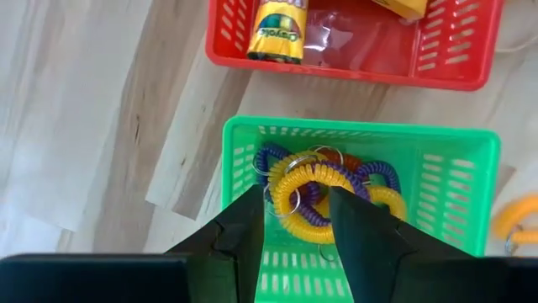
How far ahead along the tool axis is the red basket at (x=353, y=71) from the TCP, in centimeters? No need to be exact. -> 5 centimeters ahead.
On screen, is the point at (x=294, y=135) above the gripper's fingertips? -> Yes.
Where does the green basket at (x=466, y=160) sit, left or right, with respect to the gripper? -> Easy: right.
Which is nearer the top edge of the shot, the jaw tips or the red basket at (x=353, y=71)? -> The red basket at (x=353, y=71) is closer to the top edge than the jaw tips.
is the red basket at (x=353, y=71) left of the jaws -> no
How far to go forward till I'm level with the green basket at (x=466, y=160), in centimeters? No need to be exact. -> 5 centimeters more.
